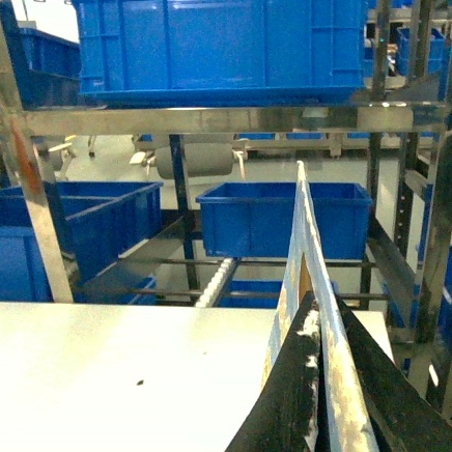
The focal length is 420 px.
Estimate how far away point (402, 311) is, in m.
0.856
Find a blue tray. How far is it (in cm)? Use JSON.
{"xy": [145, 22], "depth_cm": 56.8}
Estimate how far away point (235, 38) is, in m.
0.565
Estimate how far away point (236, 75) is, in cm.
57.4
